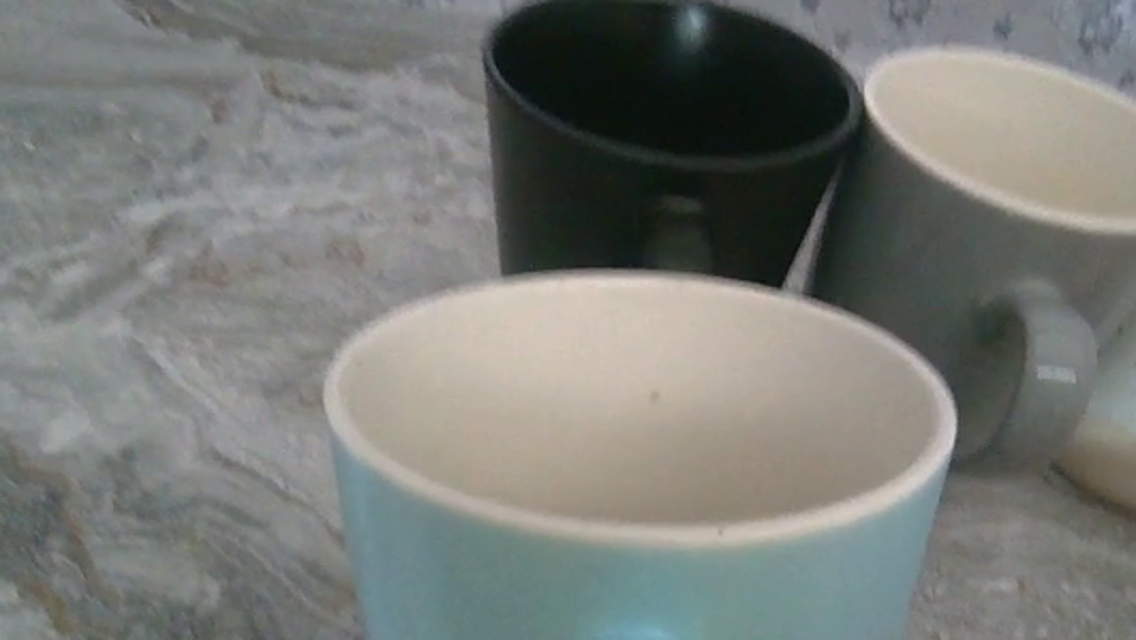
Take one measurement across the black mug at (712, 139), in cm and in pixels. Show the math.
Physical span ≈ 8.2 cm
Opposite edges: (489, 127), (856, 147)
Span in pixels = √((856 − 489)² + (147 − 127)²) = 368 px
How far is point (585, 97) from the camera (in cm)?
21.6
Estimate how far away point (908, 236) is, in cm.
18.5
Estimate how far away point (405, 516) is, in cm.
9.7
